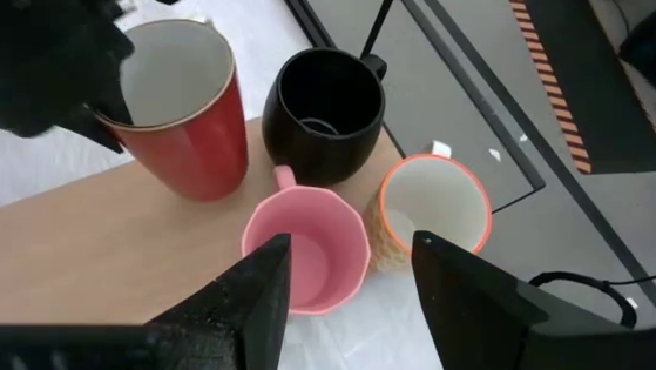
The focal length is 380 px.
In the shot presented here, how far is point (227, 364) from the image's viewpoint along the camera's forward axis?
5.2 centimetres

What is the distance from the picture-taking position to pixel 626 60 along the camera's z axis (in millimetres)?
1954

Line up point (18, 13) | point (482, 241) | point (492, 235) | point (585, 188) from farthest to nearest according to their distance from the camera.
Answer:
point (585, 188)
point (492, 235)
point (482, 241)
point (18, 13)

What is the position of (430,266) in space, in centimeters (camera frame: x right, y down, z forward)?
(2.5, 2.0, 9.3)

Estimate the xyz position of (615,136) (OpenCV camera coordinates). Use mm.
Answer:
(1289, -216, 1735)

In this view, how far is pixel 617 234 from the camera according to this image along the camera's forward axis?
60.38 inches

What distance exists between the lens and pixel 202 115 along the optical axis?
0.692 ft

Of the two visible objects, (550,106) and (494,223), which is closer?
(494,223)

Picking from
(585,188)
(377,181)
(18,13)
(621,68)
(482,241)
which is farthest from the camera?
(621,68)

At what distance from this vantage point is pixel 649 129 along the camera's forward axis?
5.877 feet

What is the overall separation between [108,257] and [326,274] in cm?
18.8

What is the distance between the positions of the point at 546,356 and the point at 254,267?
2.11 inches

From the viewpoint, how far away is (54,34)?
5.01 inches

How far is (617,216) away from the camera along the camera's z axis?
5.141 feet

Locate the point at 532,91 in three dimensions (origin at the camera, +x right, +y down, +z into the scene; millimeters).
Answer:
(928, -427, 1748)

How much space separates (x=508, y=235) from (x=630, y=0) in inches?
65.39

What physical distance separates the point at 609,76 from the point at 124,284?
2284 millimetres

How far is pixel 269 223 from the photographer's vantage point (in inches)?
11.18

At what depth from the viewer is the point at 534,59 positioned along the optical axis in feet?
6.010

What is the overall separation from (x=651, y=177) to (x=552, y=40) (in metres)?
0.779

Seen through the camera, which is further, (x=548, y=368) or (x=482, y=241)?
(x=482, y=241)

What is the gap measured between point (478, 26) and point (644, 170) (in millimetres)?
975

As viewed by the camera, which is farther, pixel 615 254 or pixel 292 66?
pixel 615 254
